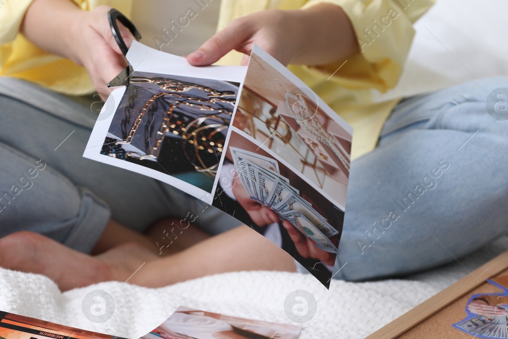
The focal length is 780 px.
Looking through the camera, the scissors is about 60.1cm away.
